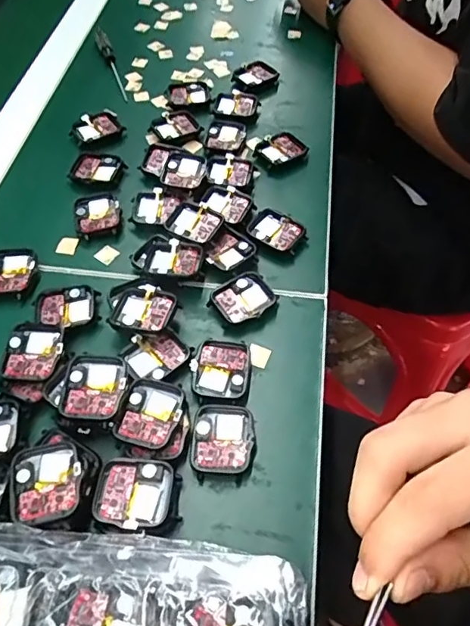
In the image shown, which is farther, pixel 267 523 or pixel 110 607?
pixel 267 523

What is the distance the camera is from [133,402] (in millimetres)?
325

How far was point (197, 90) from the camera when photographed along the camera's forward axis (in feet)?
1.717

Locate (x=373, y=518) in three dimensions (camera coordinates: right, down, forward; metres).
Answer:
(0.054, 0.080, 0.199)

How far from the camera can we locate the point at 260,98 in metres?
0.531

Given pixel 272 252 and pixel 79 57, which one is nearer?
pixel 272 252

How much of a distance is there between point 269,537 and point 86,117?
408mm

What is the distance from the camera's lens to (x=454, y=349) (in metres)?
0.794

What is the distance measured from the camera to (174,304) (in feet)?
1.198

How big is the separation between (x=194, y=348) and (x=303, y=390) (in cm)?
8.1

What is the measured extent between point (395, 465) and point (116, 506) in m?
0.167

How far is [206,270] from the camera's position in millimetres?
392

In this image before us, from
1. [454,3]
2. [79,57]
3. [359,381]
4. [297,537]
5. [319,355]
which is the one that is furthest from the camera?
[359,381]

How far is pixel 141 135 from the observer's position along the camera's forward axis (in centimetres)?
49.4

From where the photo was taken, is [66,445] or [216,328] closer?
[66,445]

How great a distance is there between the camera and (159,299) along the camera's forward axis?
369mm

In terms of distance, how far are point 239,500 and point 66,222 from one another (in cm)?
26.7

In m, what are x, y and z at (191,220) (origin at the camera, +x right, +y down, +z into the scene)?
(-0.035, -0.076, 0.414)

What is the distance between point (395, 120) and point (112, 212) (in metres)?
0.332

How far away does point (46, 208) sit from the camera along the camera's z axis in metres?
0.446

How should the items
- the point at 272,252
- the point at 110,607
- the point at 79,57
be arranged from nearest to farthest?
the point at 110,607
the point at 272,252
the point at 79,57

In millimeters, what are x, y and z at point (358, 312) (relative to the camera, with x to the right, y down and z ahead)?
(201, -1, 821)

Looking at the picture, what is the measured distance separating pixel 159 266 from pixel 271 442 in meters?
0.157
